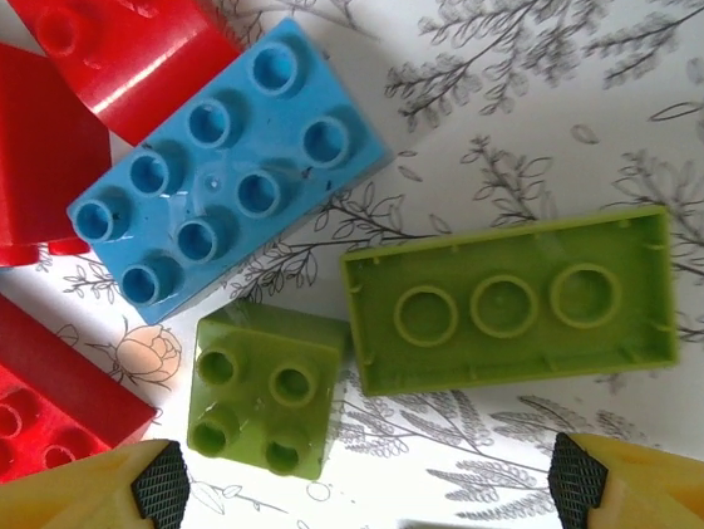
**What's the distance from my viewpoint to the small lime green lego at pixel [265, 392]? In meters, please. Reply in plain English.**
Measured from the camera, the small lime green lego at pixel [265, 392] is 0.103 meters away.

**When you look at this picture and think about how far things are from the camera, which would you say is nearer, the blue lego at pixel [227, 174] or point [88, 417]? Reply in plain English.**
Between the blue lego at pixel [227, 174] and point [88, 417], the one more in the foreground is the blue lego at pixel [227, 174].

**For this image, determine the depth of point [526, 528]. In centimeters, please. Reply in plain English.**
Relative to the camera, point [526, 528] sits at a depth of 11.9 centimeters.

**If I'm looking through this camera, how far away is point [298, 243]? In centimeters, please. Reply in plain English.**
Looking through the camera, point [298, 243] is about 11.8 centimeters away.

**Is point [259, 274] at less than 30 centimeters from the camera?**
Yep

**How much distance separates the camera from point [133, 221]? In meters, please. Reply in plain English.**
Point [133, 221] appears at a camera distance of 0.103 meters.

